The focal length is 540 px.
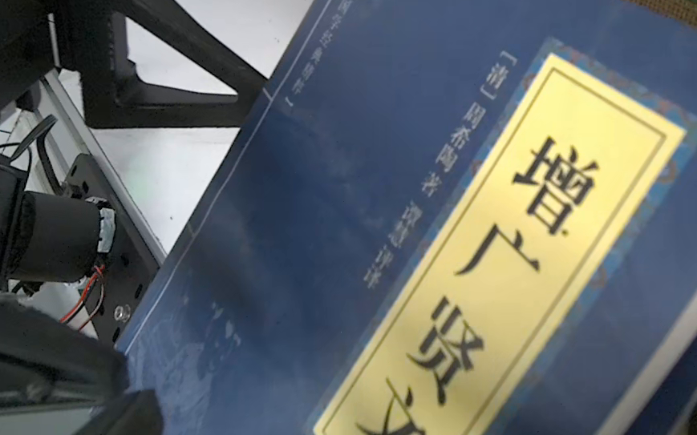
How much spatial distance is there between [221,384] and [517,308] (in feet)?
0.281

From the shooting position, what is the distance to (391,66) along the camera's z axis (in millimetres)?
131

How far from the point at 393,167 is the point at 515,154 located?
32 mm

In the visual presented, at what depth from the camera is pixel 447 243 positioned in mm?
109

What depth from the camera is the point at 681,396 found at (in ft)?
0.274

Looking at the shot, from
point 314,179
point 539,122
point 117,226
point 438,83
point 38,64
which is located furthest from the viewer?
point 117,226

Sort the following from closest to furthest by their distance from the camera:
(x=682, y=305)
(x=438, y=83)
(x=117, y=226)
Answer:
(x=682, y=305)
(x=438, y=83)
(x=117, y=226)

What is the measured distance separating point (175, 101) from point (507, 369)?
0.156m

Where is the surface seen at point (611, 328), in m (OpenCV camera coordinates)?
(0.042, 0.016, 0.084)

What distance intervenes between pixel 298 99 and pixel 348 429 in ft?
0.265

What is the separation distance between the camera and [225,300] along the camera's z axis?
159mm

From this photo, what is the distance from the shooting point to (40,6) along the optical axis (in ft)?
0.570

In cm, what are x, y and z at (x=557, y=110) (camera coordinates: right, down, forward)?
(4.0, -1.9, 9.6)

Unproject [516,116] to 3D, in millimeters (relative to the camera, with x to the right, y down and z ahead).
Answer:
(34, -19, 102)

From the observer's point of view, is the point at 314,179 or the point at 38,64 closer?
the point at 314,179

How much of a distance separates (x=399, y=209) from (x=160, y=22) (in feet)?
0.362

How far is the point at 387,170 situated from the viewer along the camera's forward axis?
0.411 ft

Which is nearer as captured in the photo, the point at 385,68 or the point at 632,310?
the point at 632,310

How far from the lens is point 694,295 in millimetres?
76

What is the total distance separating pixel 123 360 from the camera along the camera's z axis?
0.134 m

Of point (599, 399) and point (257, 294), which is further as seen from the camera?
point (257, 294)

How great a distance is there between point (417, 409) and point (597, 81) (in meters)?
0.066

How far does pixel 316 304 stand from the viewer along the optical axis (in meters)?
0.133
